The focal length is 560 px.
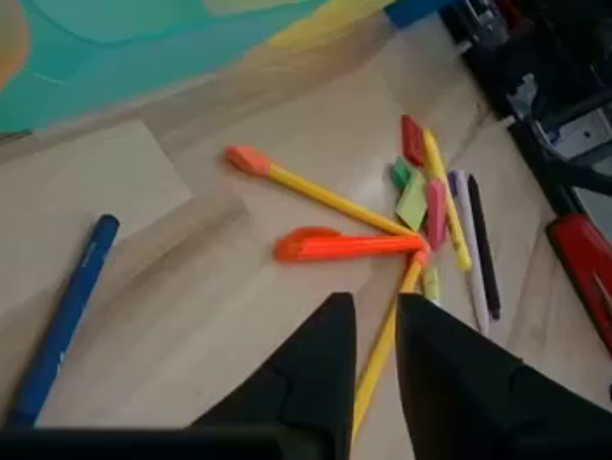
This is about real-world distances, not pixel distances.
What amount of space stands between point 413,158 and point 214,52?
0.719 feet

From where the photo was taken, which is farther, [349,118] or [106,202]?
[349,118]

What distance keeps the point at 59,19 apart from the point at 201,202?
0.10m

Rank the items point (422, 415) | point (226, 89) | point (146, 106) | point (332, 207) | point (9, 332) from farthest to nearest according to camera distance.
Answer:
point (332, 207) → point (226, 89) → point (146, 106) → point (9, 332) → point (422, 415)

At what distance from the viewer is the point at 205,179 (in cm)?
26.4

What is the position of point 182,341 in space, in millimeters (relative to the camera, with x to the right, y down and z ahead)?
(-48, 43, 222)

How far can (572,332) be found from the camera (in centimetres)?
58.0

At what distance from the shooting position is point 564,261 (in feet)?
2.13

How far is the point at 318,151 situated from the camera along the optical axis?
0.34m

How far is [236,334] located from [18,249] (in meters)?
0.09

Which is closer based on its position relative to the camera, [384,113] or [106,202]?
[106,202]

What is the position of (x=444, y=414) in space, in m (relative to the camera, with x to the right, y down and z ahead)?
(0.019, 0.025, 0.074)

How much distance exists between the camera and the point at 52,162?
0.685ft

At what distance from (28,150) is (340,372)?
17.3cm

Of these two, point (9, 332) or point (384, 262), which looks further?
point (384, 262)

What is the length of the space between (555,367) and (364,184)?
10.87 inches

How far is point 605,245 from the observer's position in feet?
2.08

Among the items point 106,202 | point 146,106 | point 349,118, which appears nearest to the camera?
point 106,202

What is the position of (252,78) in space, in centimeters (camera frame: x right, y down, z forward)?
(-3.0, -8.6, 32.2)

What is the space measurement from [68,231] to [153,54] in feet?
0.23

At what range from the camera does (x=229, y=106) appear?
0.30m

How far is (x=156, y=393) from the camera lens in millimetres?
205

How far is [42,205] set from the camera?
20.0 cm
